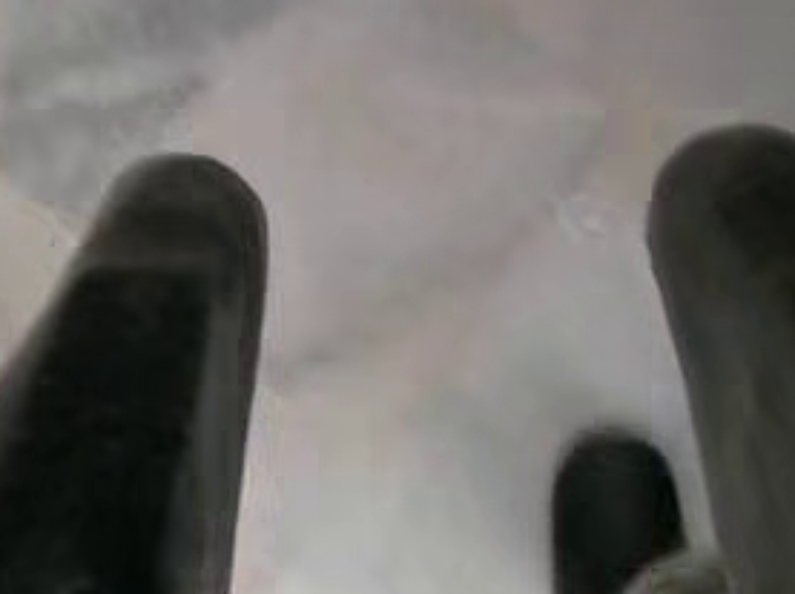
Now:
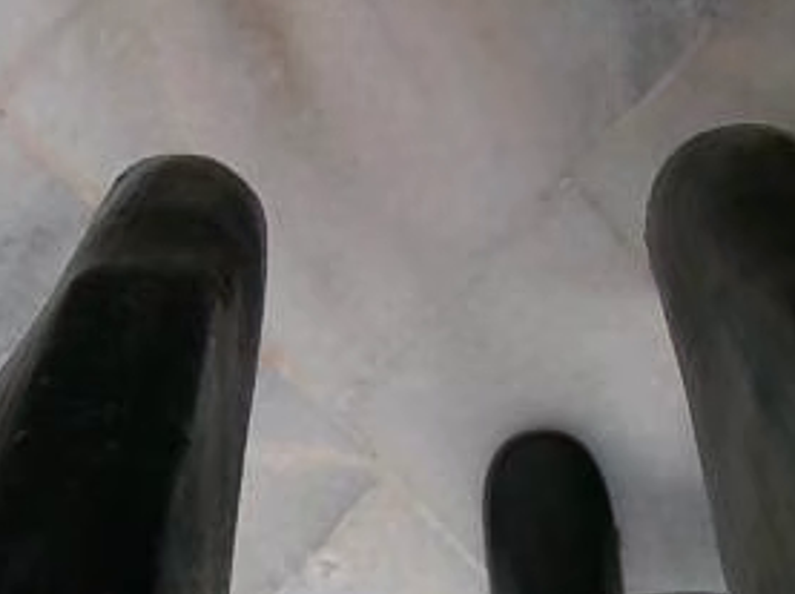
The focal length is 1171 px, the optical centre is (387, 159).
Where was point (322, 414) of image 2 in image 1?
[565, 65]
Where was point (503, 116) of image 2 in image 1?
out of view
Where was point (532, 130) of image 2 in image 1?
out of view
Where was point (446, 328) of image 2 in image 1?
out of view
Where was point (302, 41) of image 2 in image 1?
out of view
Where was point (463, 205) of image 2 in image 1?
out of view
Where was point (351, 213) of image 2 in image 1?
out of view
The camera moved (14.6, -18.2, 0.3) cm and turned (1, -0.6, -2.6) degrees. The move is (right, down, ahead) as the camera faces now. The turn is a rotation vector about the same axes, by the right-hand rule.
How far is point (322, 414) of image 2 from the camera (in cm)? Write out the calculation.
In image 1: (565, 65)
Lens distortion: small
With the camera's turn undone = (565, 65) rotated by (-1, 0.6, 2.6) degrees = (581, 94)
Shift in y = 94 - 414 = -320 px
Pixels from centre = 94 - 159 = -65 px
Depth = (focal length × move down - pixels from centre × move ahead) / shift = (1171 × (-18.2) - (-65) × 0.3) / (-320) = (-21312.2 - (-19.5)) / (-320) = -21292.7 / (-320) = 66.5 cm
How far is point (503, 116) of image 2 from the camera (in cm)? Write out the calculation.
In image 1: out of view, so can't triangulate
Depth by eye ≈ 67.7 cm
